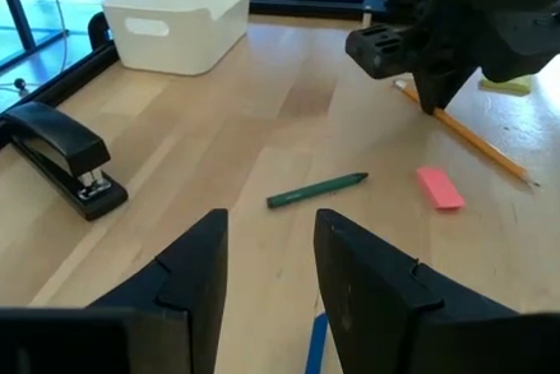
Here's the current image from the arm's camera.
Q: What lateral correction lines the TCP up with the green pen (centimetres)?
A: right: 8 centimetres
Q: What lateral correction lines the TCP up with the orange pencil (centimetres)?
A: right: 21 centimetres
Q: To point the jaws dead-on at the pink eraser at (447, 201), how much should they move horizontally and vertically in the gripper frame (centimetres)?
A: right: 14 centimetres, then down: 8 centimetres
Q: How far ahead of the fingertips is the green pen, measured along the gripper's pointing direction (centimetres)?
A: 21 centimetres
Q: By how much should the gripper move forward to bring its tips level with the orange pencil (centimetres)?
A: 21 centimetres
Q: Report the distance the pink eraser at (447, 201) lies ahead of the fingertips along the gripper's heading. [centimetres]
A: 18 centimetres
